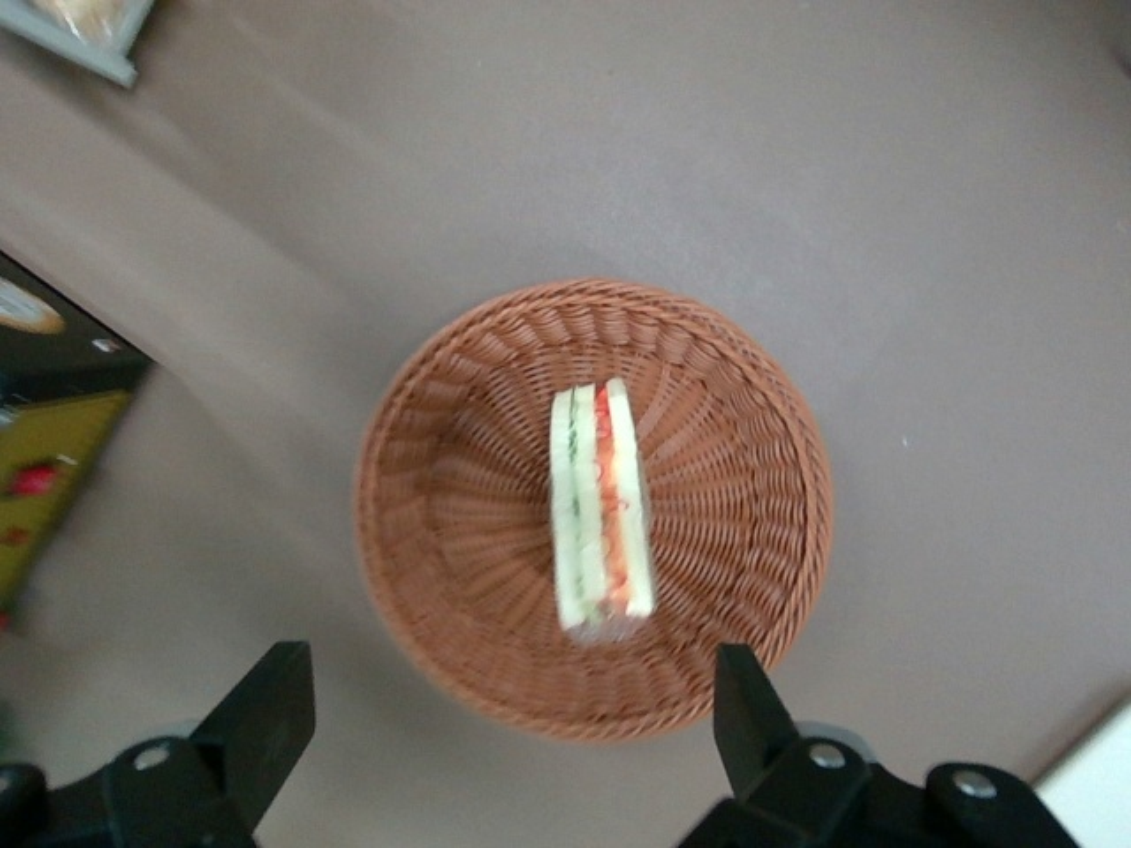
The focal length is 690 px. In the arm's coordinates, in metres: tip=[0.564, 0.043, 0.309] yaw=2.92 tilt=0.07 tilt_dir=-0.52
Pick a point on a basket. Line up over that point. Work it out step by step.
Basket: at (453, 467)
Spot straight below the gripper: (573, 465)
Gap right in the image ≈ -0.085 m
Gap up in the image ≈ -0.013 m
Image right, in the arm's axes = (cos(yaw), sin(yaw)) = (cos(2.92), sin(2.92)) = (-0.976, 0.220)
Image up, in the arm's axes = (-sin(yaw), cos(yaw)) = (-0.220, -0.976)
Move = gap right × image right + gap up × image up = -0.085 × (-0.976, 0.220) + (-0.013) × (-0.220, -0.976) = (0.086, -0.006) m
Target = tip + move = (0.564, 0.043) + (0.086, -0.006) = (0.650, 0.037) m
Distance to move = √(0.086² + (-0.006)²) = 0.086 m
Lined up before moving (within 0.02 m)? 0.086 ≥ 0.02, so no
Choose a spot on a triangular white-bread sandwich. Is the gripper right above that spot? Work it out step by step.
Triangular white-bread sandwich: at (598, 493)
Spot straight below the gripper: (573, 465)
Gap right in the image ≈ 0.014 m
Gap up in the image ≈ -0.013 m
Image right, in the arm's axes = (cos(yaw), sin(yaw)) = (cos(2.92), sin(2.92)) = (-0.976, 0.220)
Image up, in the arm's axes = (-sin(yaw), cos(yaw)) = (-0.220, -0.976)
Move = gap right × image right + gap up × image up = 0.014 × (-0.976, 0.220) + (-0.013) × (-0.220, -0.976) = (-0.011, 0.016) m
Target = tip + move = (0.564, 0.043) + (-0.011, 0.016) = (0.553, 0.059) m
Distance to move = √((-0.011)² + 0.016²) = 0.019 m
Lined up (within 0.02 m)? 0.019 < 0.02, so yes
